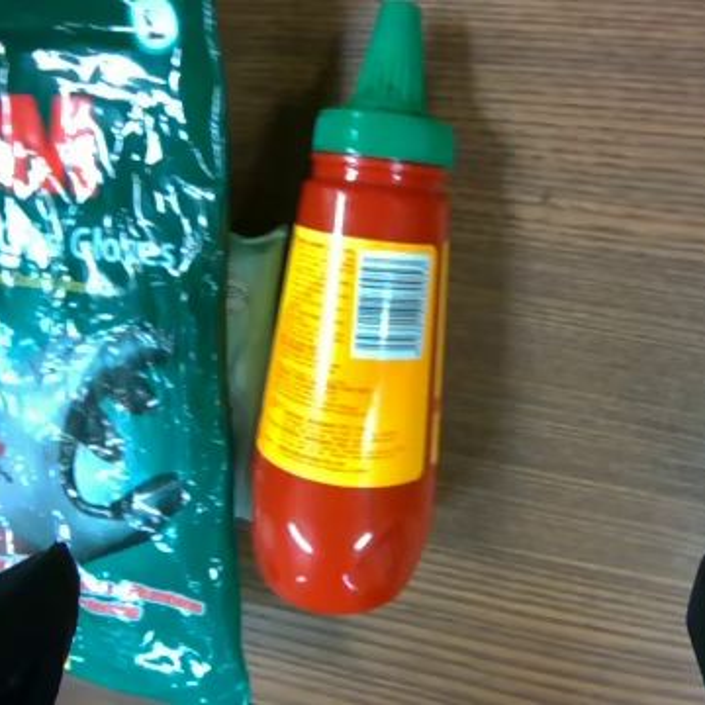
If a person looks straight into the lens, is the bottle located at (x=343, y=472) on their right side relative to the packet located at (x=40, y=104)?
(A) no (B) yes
A
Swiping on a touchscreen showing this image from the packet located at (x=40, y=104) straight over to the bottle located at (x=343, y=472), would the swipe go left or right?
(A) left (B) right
B
